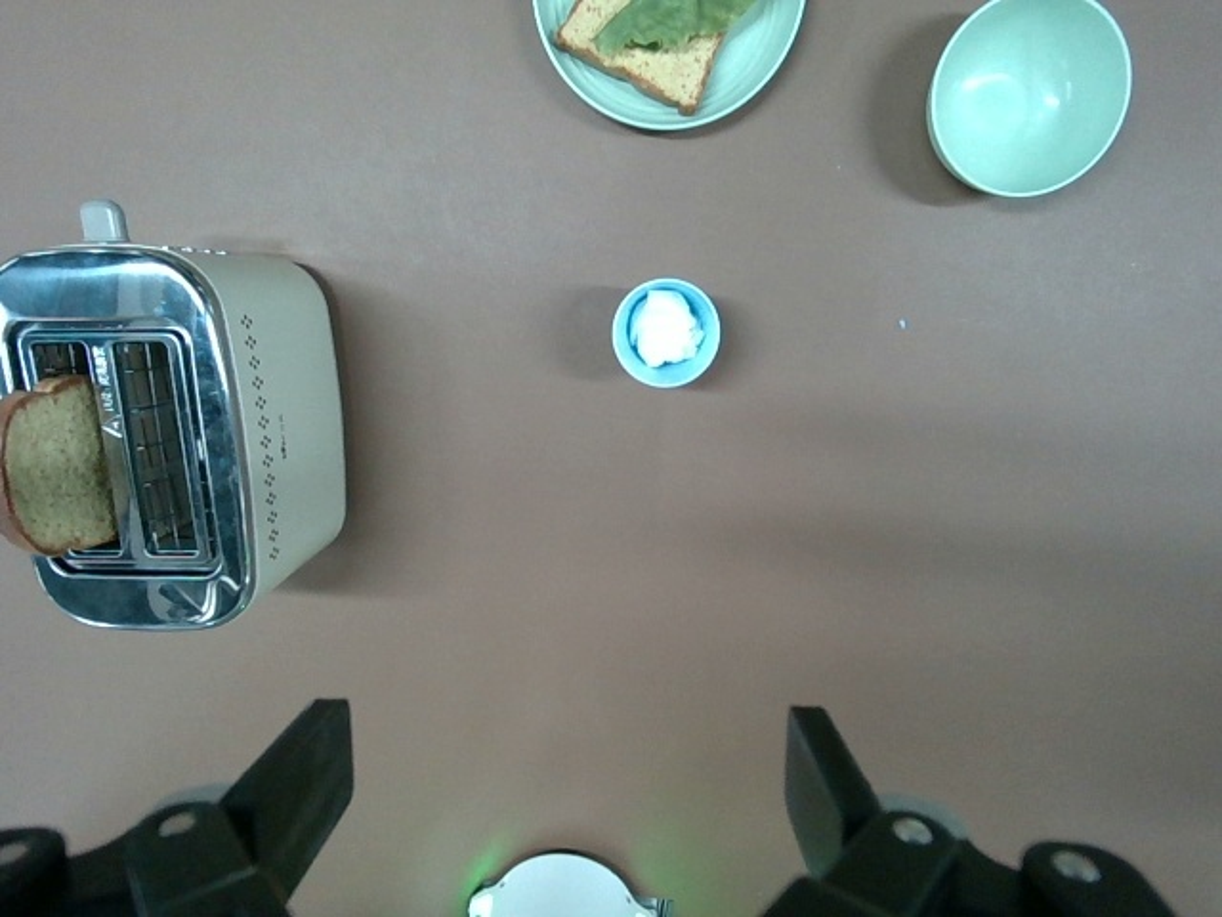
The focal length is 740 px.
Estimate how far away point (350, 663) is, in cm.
69.4
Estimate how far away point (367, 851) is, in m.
0.74
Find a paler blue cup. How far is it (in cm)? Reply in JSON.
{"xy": [673, 373], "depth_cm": 57.5}
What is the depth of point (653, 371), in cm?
58.0
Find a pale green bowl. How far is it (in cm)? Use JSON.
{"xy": [1033, 77], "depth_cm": 54.3}
